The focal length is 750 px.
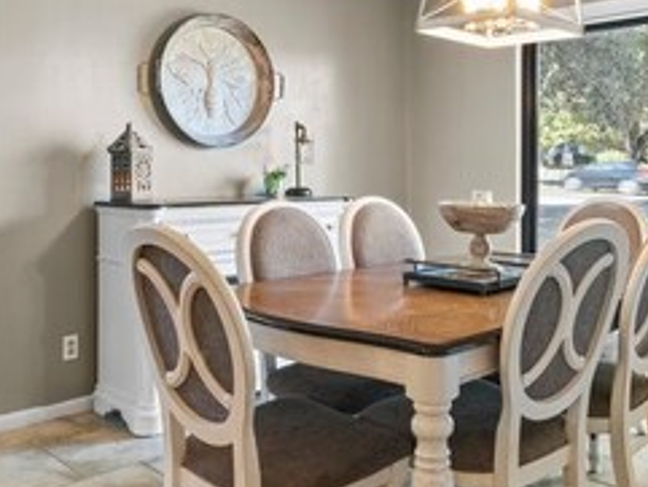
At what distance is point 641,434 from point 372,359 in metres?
1.35

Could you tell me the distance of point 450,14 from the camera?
2.52m

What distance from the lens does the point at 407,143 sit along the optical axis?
5121 millimetres

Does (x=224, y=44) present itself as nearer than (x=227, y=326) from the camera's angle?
No

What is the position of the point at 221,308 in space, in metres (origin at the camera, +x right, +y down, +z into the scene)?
(-0.22, 0.13, 1.66)

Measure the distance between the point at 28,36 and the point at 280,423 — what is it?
2.30m

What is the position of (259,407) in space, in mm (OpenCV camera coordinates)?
(-177, 461, 2240)

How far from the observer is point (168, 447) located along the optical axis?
2.02m

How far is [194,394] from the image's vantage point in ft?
6.14

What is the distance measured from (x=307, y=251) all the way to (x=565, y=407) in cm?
118

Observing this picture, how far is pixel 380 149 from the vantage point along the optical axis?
16.3 feet

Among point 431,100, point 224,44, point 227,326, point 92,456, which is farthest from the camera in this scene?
point 431,100

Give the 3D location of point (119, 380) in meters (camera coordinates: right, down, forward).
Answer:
(-0.91, 0.60, 3.55)

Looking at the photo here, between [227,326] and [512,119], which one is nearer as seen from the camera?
[227,326]

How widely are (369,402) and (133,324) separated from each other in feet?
4.52

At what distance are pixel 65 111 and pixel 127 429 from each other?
4.87 feet

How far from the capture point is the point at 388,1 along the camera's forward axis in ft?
16.2

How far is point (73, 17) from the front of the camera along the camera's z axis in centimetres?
354

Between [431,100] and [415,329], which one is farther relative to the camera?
[431,100]

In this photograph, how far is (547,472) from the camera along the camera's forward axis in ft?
6.59

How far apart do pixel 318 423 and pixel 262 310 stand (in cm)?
34

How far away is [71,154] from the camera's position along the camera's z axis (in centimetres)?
361

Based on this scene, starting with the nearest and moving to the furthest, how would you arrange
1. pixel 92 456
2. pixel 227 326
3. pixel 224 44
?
pixel 227 326, pixel 92 456, pixel 224 44
